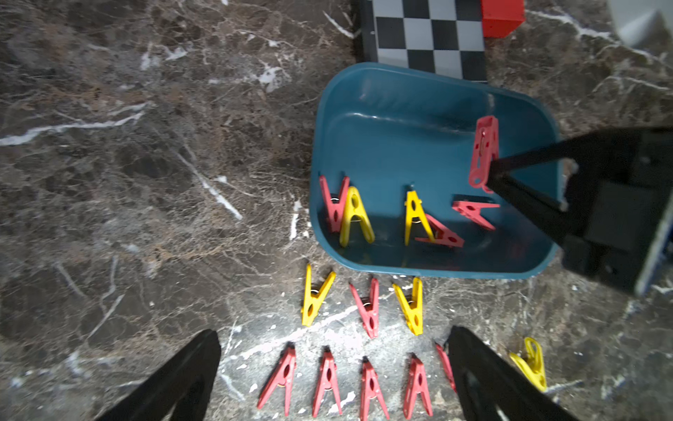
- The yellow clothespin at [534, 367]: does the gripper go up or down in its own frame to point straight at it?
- The gripper should go down.
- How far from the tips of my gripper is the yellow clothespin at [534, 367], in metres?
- The yellow clothespin at [534, 367] is 0.331m away.
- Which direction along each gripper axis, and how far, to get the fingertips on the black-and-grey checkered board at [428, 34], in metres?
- Shift 0.106m right, 0.126m up and 0.242m forward.
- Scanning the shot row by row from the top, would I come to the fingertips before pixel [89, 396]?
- Yes.
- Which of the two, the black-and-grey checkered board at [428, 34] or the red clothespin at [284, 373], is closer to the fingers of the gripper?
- Closest is the red clothespin.
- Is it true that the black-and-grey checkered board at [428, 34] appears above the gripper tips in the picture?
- Yes.
